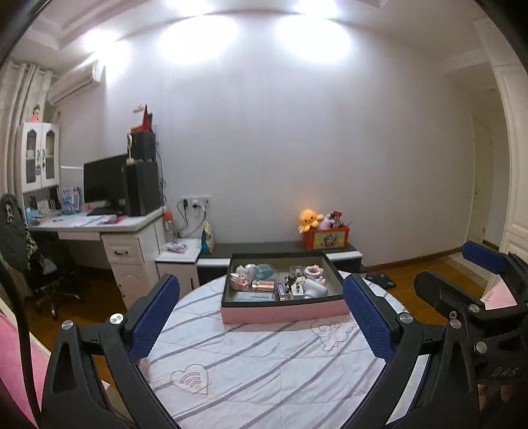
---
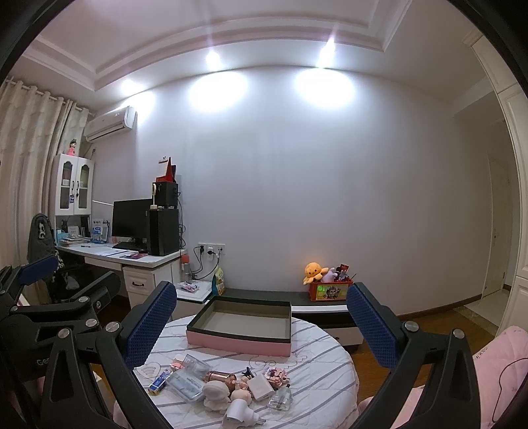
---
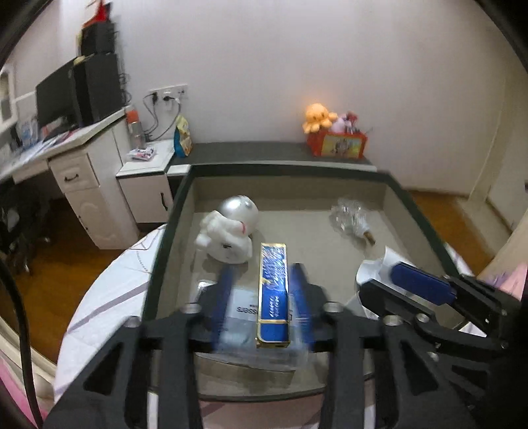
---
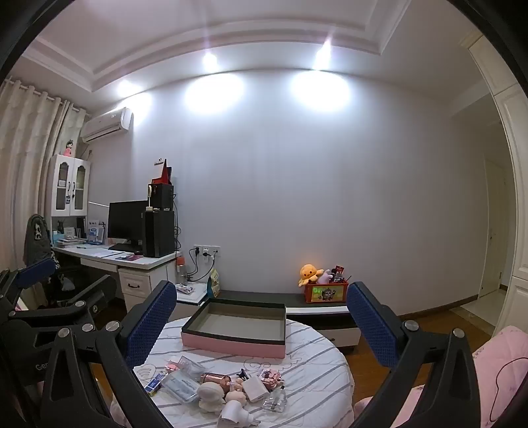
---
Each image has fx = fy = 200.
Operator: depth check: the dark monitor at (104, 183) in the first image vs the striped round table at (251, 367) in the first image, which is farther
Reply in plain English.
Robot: Looks like the dark monitor.
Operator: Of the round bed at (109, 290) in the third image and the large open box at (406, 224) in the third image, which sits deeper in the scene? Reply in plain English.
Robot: I think the large open box.
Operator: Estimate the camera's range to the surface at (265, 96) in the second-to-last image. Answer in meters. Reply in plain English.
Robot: Roughly 1.01 m.
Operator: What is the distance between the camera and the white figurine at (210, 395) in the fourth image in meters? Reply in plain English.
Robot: 0.25 m from the camera.
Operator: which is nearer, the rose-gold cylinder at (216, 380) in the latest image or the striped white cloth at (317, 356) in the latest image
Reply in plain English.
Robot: The rose-gold cylinder, I think.
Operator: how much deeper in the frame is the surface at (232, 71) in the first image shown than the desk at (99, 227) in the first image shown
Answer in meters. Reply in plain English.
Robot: The gap is 0.31 m.
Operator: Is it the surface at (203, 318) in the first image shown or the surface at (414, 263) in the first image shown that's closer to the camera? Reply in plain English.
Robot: The surface at (203, 318) in the first image shown, by the look of it.
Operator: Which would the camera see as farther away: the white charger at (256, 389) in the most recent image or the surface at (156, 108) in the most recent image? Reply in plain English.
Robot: It's the surface at (156, 108) in the most recent image.
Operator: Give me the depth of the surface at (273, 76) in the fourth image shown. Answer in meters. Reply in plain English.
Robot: I'd say 1.60 m.
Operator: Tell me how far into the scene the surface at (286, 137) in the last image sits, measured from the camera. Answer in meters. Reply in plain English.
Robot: The depth is 1.61 m.
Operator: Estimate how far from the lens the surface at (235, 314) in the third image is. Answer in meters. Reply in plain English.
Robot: 0.13 m.
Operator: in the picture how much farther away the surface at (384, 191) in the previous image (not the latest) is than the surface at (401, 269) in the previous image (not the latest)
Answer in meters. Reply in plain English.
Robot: Estimated 0.13 m.
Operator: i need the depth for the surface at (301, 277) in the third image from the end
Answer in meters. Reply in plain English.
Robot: It's roughly 1.64 m from the lens.
